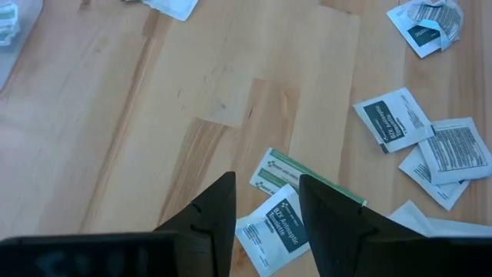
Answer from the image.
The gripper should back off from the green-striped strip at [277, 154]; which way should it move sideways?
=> left
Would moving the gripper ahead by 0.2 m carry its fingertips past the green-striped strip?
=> Yep
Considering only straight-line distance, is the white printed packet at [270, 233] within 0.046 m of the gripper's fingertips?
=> Nope
